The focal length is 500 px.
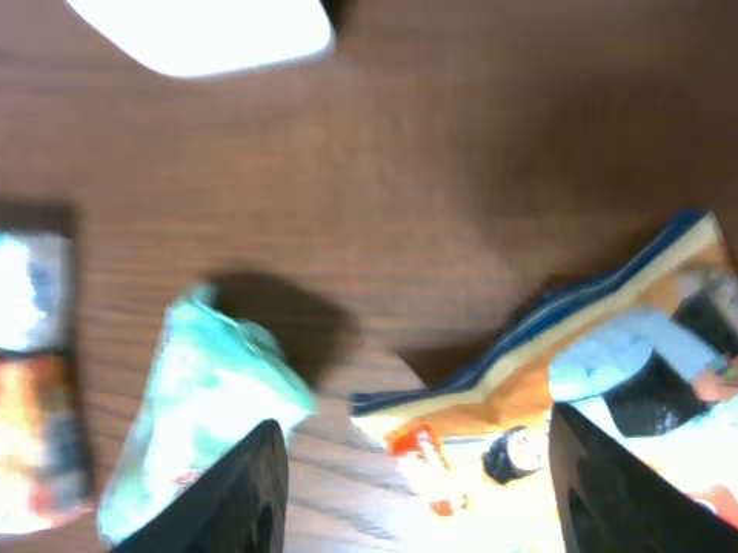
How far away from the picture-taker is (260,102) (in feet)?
0.705

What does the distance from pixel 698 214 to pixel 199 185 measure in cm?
19.7

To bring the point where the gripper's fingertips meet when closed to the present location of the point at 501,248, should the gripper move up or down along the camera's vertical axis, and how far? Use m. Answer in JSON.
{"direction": "up", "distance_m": 0.045}

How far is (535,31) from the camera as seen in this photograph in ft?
0.591

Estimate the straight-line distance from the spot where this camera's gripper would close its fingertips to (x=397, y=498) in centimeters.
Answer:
11.3

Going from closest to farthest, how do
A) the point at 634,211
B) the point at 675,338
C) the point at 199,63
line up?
the point at 675,338 < the point at 634,211 < the point at 199,63

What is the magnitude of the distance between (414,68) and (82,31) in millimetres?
166

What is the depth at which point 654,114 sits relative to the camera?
0.167 meters

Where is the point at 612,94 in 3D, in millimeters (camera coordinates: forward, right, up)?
(171, 87, 65)

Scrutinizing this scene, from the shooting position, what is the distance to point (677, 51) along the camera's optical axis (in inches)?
6.48

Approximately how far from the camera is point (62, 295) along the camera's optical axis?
0.785ft

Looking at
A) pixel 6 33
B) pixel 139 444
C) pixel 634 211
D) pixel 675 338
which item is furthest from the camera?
pixel 6 33

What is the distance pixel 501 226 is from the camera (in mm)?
183

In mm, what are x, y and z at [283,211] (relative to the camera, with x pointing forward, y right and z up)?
(211, -35, 27)

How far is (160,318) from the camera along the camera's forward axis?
0.230 metres

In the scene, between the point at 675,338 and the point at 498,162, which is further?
the point at 498,162

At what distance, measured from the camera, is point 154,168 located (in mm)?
231

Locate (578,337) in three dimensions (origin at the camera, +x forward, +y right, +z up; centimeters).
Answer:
(14.8, 6.4, -1.9)

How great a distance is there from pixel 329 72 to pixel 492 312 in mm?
118

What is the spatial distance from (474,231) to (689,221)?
0.238ft

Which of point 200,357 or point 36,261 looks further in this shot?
point 36,261

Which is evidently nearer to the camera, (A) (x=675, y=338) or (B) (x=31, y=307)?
(A) (x=675, y=338)

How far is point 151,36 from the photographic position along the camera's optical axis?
0.639 feet

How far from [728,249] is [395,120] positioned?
5.03 inches

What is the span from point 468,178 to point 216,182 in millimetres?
109

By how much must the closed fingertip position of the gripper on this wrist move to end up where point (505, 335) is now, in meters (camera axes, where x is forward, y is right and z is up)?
(0.084, 0.043, 0.013)

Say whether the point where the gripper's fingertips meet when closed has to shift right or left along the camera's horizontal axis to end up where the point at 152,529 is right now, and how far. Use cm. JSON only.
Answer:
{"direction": "left", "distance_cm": 3.2}
